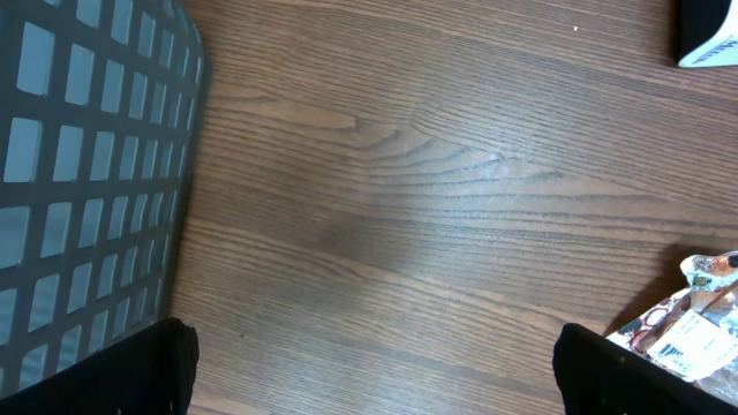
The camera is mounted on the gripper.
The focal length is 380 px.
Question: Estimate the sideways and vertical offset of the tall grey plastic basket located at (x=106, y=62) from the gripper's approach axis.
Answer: left by 135 mm, then up by 56 mm

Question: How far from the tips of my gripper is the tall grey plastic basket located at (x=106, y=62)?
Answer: 198 mm

